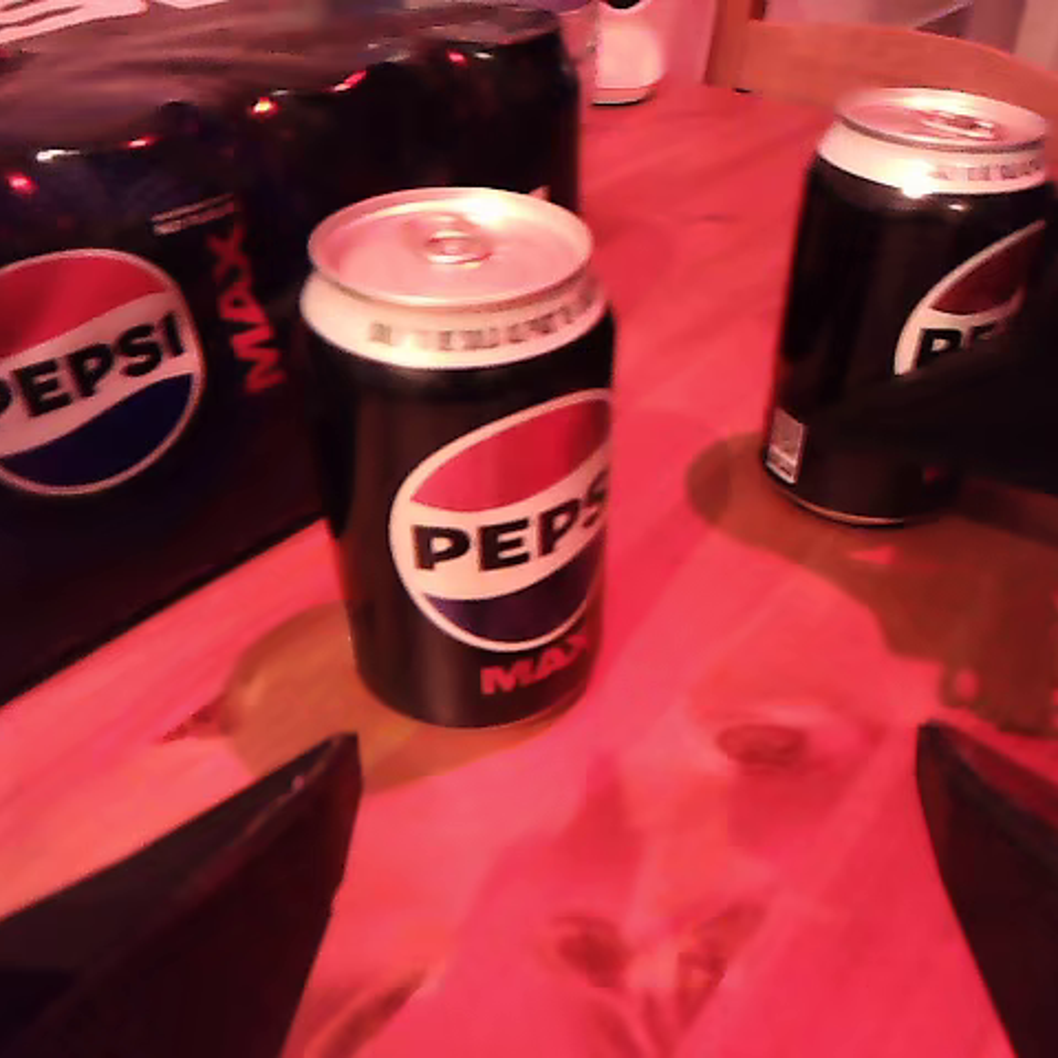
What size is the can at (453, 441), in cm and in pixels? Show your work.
Actual size ≈ 12.0 cm
Edge pixels: (444, 723), (462, 188)
Size in pixels = √((462 - 444)² + (723 - 188)²) = 535 px
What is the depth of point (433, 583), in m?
0.208
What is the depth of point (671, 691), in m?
0.260
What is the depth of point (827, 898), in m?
0.215
